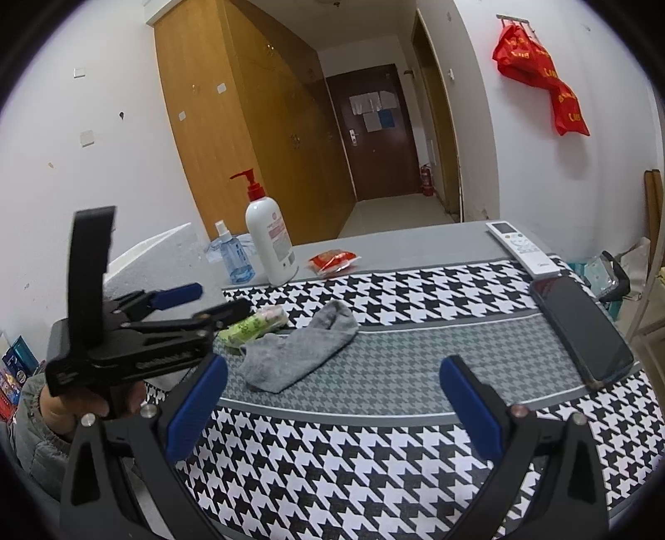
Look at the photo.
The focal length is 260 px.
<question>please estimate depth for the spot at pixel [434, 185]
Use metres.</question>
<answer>approximately 3.20 meters</answer>
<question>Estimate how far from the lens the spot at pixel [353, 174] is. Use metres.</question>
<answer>approximately 3.63 meters</answer>
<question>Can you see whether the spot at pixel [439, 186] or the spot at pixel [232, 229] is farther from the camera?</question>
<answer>the spot at pixel [439, 186]</answer>
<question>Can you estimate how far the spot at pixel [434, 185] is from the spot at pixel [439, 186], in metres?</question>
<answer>approximately 0.48 meters</answer>
